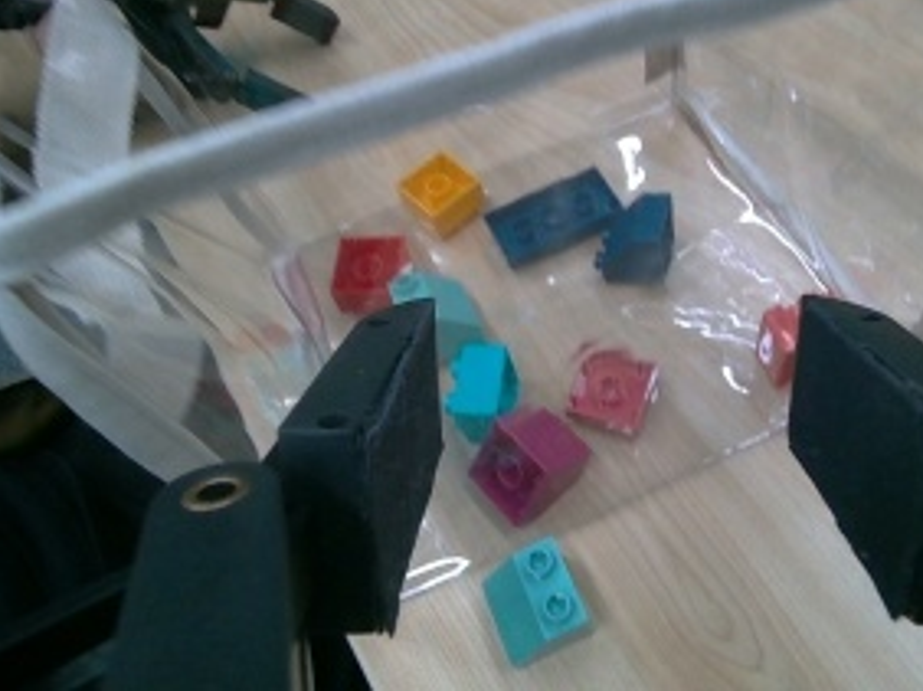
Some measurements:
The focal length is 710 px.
Question: Would the small teal two-stud building brick at (538, 607) need a longer hook than the dark blue block at (541, 224) to pull it in to the camera?
Answer: no

Question: If a cord tied at the lens exactly reached the small teal two-stud building brick at (538, 607), would it be too short for the dark blue block at (541, 224)?
Answer: yes

Question: If you scatter-plot the objects' pixel coordinates on matplotlib's default y-up axes without inverting them, which of the small teal two-stud building brick at (538, 607) or the dark blue block at (541, 224) is plotted higher?
Answer: the small teal two-stud building brick

